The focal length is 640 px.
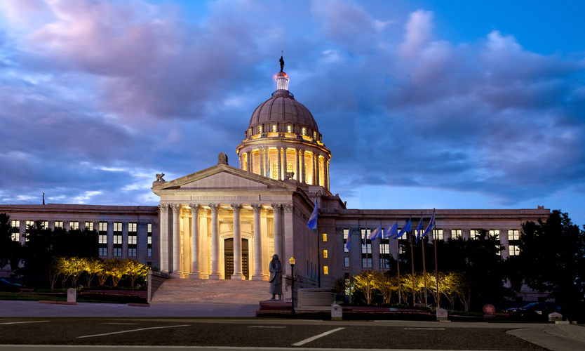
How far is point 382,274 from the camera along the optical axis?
243ft

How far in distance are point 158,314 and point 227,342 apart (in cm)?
2824

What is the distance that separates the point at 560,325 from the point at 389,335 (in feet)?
19.3

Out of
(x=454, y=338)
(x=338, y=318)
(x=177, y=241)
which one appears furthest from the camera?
(x=177, y=241)

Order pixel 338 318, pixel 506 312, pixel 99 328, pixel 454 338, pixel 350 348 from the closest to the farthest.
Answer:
1. pixel 350 348
2. pixel 454 338
3. pixel 99 328
4. pixel 338 318
5. pixel 506 312

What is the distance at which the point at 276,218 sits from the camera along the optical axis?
249ft

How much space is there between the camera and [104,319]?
30844mm

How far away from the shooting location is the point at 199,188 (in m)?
76.2

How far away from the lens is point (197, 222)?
76250 millimetres

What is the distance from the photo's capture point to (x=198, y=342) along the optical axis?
15.6 meters

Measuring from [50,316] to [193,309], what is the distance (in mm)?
16405

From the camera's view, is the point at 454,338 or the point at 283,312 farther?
the point at 283,312

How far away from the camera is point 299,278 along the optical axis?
77500mm

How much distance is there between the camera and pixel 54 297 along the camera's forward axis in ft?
189

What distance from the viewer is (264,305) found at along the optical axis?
42375 millimetres

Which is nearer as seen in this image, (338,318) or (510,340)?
(510,340)

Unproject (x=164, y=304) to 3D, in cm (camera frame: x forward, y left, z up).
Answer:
(5931, 1191, -1197)

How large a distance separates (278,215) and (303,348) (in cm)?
6206

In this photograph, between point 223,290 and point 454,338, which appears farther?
point 223,290

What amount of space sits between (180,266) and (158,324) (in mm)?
52757

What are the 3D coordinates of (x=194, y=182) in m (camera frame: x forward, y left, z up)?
(76.75, 11.78, -0.89)

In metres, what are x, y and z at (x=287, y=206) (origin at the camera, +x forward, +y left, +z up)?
(76.19, 0.54, -3.73)

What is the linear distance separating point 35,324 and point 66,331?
4370 mm
